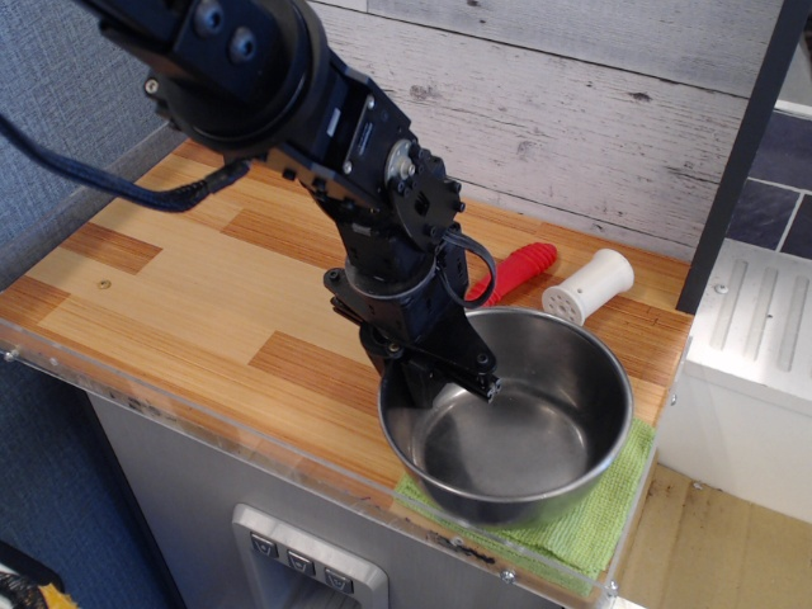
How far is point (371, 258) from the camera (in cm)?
31.6
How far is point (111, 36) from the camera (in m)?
0.182
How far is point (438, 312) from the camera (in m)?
0.360
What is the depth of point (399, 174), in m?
0.269
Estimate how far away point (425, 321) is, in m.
0.354
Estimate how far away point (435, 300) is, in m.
0.352
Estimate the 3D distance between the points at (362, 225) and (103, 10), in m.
0.139
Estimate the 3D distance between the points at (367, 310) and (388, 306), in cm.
3.7
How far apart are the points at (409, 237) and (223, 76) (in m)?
0.133
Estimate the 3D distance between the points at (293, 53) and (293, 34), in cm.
0.5
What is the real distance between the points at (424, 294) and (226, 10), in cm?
18.1
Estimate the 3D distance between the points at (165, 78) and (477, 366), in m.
0.193
